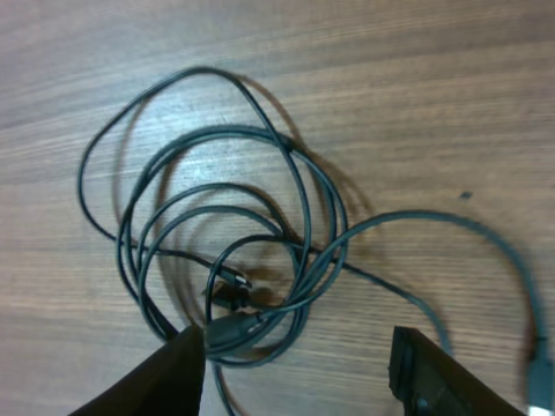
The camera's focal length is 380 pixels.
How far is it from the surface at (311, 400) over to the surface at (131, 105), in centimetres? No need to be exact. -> 21 centimetres.
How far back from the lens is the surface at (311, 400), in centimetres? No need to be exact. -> 22 centimetres.
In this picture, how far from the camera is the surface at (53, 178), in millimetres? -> 279 millimetres.
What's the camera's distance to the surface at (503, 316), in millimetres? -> 177 millimetres.
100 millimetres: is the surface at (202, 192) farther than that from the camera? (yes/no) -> Yes.
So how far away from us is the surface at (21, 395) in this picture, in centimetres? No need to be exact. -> 31 centimetres.
